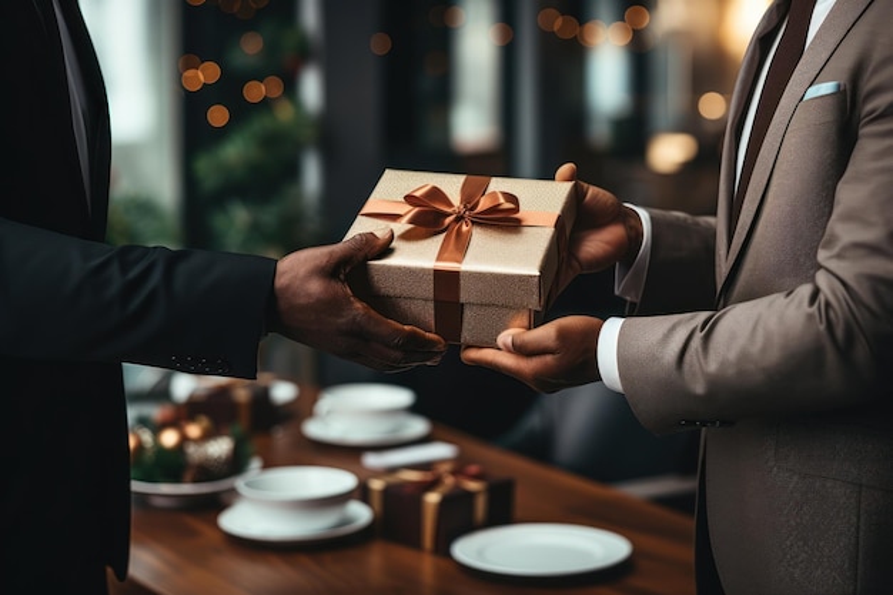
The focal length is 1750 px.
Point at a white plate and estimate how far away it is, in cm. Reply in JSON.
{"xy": [541, 550], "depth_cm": 183.4}
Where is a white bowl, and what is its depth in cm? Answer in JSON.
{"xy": [300, 495], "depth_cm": 189.4}
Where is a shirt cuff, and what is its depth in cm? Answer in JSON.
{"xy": [638, 267], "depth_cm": 177.6}
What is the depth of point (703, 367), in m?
1.496
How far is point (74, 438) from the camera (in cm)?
159.8
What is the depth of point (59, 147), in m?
1.564
